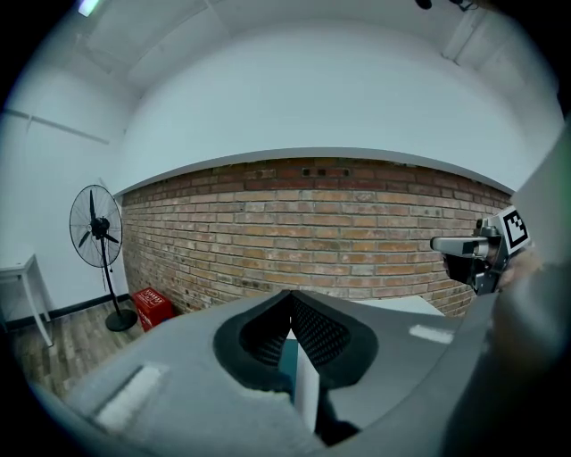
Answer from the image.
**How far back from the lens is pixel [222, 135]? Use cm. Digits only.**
56.4

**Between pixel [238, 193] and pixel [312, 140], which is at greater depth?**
pixel [238, 193]

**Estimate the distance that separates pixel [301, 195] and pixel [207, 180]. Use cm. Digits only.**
58.6

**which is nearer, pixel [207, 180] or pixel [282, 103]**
pixel [282, 103]

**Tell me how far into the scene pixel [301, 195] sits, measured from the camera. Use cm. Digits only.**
63.4

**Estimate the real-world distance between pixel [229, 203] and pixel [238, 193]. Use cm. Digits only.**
7.6

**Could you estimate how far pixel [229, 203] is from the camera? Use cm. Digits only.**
71.0

